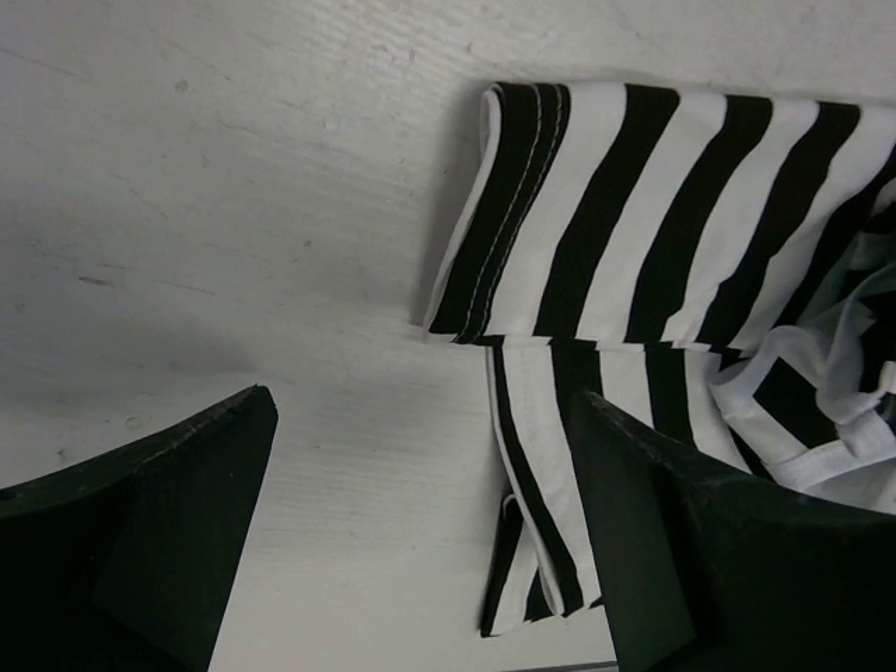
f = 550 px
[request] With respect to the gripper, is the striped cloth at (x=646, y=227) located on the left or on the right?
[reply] right
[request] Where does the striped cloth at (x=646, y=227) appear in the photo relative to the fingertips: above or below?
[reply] above
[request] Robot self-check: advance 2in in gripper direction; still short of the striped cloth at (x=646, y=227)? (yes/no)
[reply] yes
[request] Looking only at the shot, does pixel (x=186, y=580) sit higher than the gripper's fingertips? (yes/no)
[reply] no
